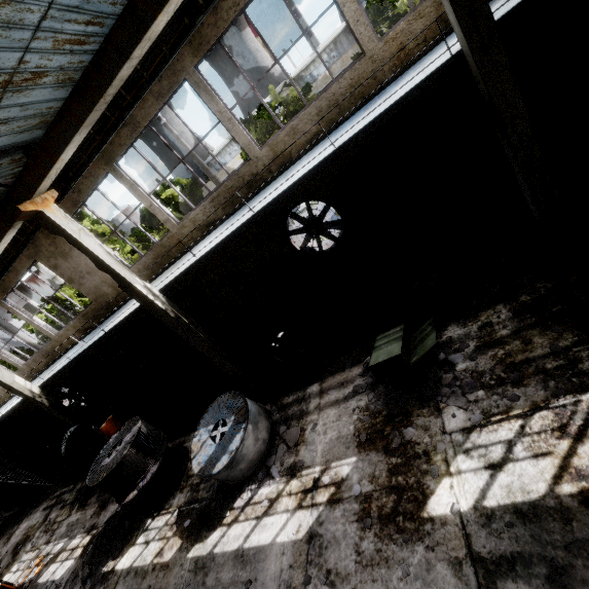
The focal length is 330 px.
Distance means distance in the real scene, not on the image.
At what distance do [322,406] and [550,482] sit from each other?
466 centimetres

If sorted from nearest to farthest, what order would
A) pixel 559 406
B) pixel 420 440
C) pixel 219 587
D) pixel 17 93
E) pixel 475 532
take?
1. pixel 475 532
2. pixel 559 406
3. pixel 420 440
4. pixel 219 587
5. pixel 17 93

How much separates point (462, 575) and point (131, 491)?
882 centimetres

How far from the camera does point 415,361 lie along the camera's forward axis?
20.1ft

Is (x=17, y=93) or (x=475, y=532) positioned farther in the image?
(x=17, y=93)

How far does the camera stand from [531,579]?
3.61 m

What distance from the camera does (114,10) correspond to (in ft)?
27.4

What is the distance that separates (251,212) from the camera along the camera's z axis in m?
9.05

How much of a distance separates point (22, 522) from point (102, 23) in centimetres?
2124

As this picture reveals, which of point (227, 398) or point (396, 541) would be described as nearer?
point (396, 541)

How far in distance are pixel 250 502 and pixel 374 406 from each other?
3.55 meters

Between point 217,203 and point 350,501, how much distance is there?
30.8 ft

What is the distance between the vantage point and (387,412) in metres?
6.54

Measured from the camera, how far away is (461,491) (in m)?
4.69

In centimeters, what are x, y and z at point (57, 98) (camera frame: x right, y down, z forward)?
(-663, -549, 960)

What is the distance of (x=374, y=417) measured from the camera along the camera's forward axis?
6.65m

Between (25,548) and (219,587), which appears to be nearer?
(219,587)

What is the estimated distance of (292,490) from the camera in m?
6.76

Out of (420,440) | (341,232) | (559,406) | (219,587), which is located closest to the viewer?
(559,406)

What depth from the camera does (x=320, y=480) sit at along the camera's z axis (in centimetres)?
647

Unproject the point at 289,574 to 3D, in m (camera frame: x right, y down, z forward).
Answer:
(-0.08, 4.82, 5.57)

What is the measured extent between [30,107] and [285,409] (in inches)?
411

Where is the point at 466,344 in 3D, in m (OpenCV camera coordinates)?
(3.42, 1.01, 6.40)
